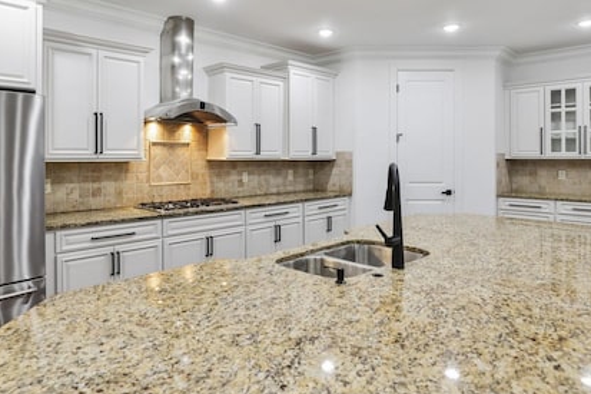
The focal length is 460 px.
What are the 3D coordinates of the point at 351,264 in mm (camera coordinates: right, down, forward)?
(236, 285, 2042)

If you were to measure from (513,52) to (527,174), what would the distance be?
143 centimetres

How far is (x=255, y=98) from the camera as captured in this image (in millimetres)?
4415

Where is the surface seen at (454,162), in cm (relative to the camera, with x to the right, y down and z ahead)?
(175, -40, 522)

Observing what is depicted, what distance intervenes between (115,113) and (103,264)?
1.12 m

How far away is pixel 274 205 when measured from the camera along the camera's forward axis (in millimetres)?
4291

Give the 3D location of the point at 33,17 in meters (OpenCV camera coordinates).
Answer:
(-1.52, -1.03, 2.46)

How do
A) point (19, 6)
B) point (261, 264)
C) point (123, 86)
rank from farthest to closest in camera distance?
point (123, 86) → point (19, 6) → point (261, 264)

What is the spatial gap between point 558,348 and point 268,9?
323 cm

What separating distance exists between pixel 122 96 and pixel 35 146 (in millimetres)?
1053

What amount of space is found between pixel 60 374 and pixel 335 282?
2.99ft

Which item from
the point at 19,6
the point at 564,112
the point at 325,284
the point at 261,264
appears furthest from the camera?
the point at 564,112

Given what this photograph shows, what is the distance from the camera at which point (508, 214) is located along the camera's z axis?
5198 mm

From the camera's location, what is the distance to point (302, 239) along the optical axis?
183 inches

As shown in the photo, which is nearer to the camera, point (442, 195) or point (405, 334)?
point (405, 334)

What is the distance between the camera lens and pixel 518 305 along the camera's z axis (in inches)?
56.1

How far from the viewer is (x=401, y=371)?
3.25ft

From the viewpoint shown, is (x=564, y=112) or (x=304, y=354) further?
(x=564, y=112)

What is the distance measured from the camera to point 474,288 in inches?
62.5

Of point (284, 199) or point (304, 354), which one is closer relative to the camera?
point (304, 354)

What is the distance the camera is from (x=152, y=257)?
332cm

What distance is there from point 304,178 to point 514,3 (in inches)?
110

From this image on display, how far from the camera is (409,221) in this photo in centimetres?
300
